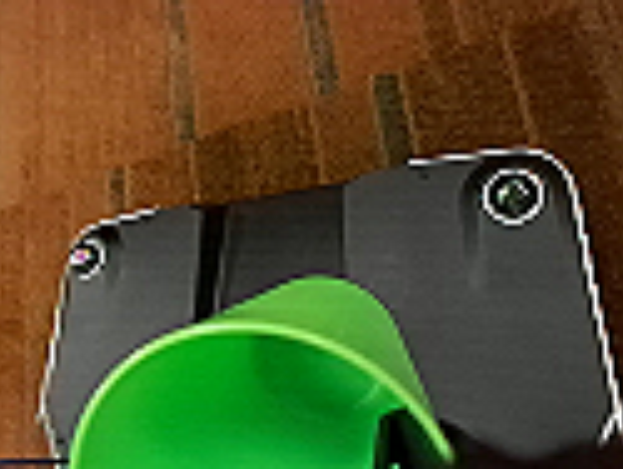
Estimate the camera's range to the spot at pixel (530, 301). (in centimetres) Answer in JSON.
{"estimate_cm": 40.2}
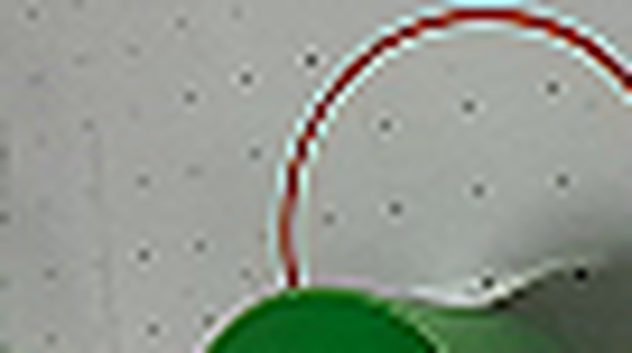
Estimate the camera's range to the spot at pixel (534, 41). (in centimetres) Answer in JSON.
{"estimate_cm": 22.3}
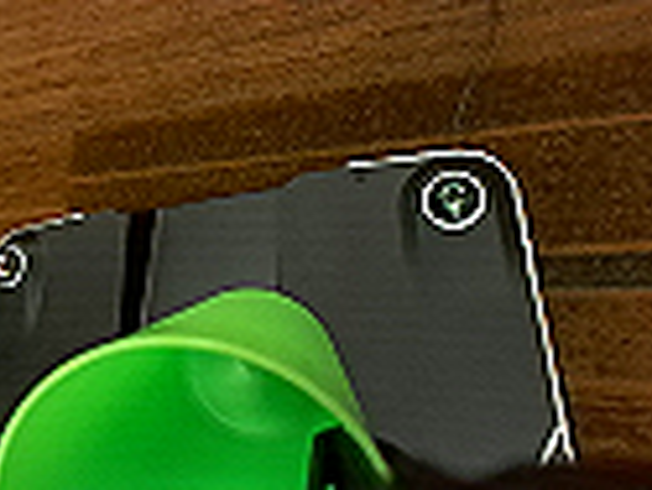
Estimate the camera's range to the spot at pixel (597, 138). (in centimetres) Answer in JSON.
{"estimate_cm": 66.3}
